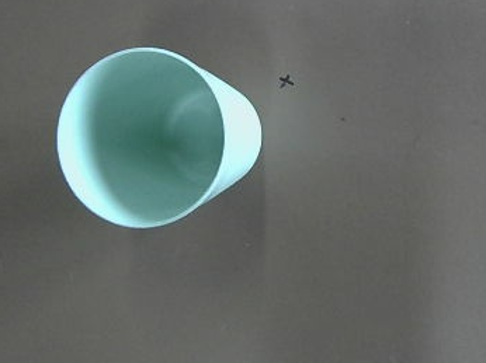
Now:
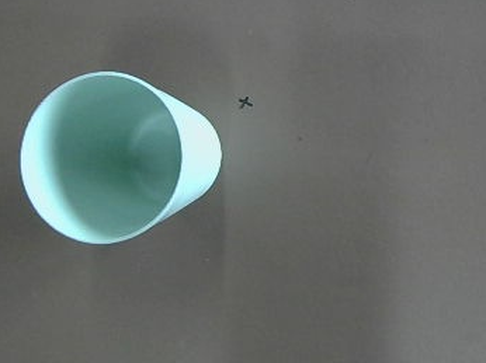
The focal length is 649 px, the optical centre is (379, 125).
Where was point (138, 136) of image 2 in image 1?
[175, 115]
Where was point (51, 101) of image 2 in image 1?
[89, 78]
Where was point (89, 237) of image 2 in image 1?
[128, 221]
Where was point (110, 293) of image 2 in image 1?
[147, 278]
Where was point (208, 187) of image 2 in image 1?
[248, 169]
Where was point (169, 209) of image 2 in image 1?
[211, 192]
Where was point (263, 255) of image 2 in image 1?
[305, 241]
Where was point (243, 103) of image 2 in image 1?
[284, 81]
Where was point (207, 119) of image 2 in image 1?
[247, 99]
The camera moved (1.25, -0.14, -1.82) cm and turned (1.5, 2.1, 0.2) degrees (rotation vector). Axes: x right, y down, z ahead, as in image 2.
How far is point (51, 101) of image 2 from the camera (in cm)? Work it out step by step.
Match in image 1: (89, 78)
Lens distortion: small
With the camera's turn undone = (89, 78) rotated by (-1.5, -2.1, -0.2) degrees = (60, 95)
Parallax in x = 60 - 51 = 9 px, too small to triangulate
Depth by eye: about 29.1 cm
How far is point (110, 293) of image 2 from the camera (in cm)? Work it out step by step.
Match in image 1: (147, 278)
Lens distortion: small
With the camera's turn undone = (147, 278) rotated by (-1.5, -2.1, -0.2) degrees = (119, 299)
Parallax in x = 119 - 110 = 9 px, too small to triangulate
Depth by eye: about 37.1 cm
